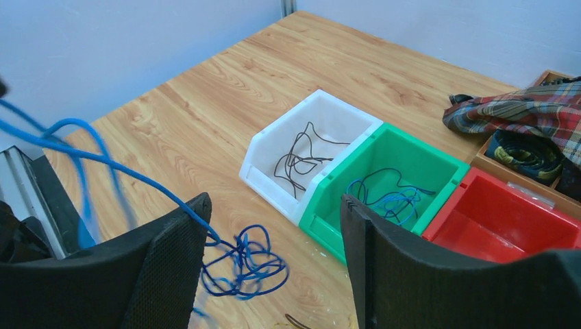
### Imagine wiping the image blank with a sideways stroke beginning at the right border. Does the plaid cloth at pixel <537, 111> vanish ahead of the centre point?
yes

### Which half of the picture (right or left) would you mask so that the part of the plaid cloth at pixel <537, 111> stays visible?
left

